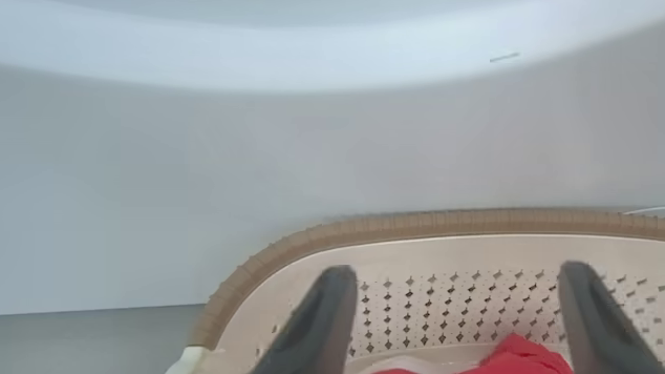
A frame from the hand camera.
From where the picture was taken, the point at (x=152, y=96) is about 0.20 metres away.
The point at (x=237, y=302) appears at a camera distance of 0.21 metres.
The point at (x=16, y=83) appears at a camera distance of 0.21 metres.
